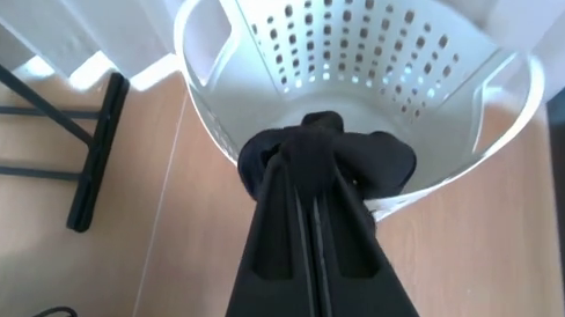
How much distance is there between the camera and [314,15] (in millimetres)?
681

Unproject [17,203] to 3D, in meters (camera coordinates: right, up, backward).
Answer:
(-0.646, -0.108, -0.878)

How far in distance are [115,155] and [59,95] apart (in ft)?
0.88

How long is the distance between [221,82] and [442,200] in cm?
51.6

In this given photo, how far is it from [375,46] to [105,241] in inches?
27.79

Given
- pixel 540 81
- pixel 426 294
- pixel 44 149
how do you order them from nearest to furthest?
pixel 540 81, pixel 426 294, pixel 44 149

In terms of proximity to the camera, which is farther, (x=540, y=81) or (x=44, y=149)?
(x=44, y=149)

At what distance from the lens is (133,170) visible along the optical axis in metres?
0.88

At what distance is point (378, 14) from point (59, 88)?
0.85 metres

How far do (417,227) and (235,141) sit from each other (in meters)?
0.42

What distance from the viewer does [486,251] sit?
74.7 cm

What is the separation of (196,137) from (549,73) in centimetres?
75.5

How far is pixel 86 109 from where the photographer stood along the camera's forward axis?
965mm

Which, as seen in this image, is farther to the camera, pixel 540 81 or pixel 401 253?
pixel 401 253

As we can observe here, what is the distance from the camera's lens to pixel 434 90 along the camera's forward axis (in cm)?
67.0

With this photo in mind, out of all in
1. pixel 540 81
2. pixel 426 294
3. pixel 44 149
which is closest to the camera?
pixel 540 81

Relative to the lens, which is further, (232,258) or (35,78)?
(35,78)

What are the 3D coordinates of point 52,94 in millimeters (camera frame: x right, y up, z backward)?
(-624, 175, -996)

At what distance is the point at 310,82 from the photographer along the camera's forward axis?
0.83 meters

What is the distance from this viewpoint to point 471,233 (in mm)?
763

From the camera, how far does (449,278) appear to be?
0.73m

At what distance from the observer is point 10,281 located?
803mm

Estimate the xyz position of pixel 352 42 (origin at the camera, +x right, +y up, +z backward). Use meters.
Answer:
(0.133, 0.222, -0.730)
